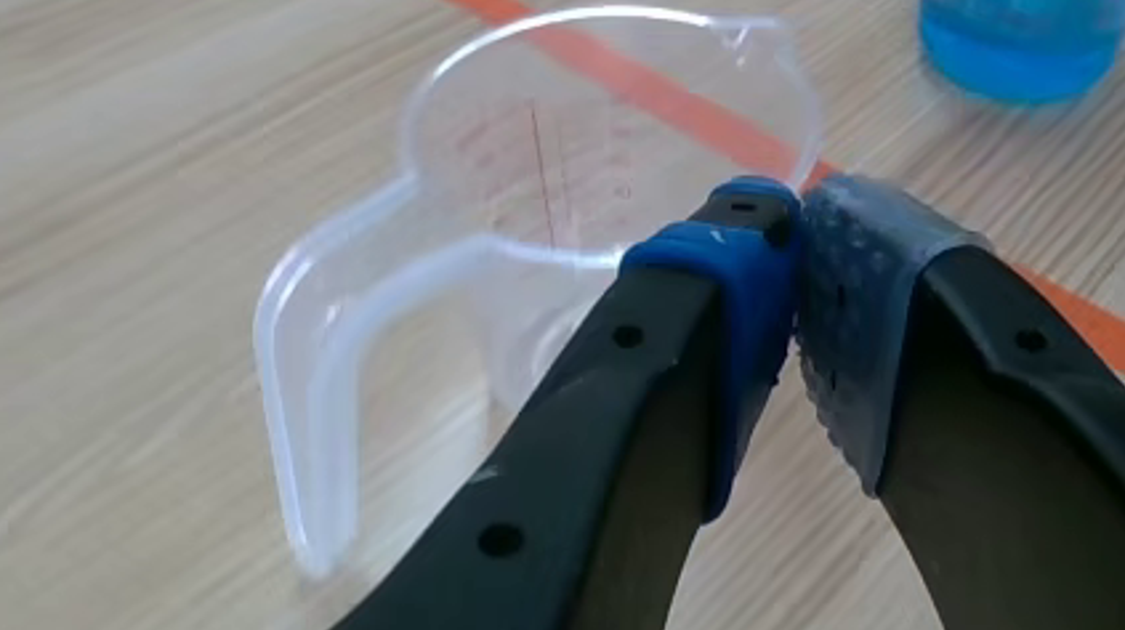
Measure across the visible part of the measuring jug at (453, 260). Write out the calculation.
Real size ~ 14.1 cm
Endpoints: (267, 414), (748, 19)
Apparent size = sqrt((748 - 267)**2 + (414 - 19)**2) = 622 px
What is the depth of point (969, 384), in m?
0.09
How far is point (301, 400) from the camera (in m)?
0.21
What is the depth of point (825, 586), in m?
0.25
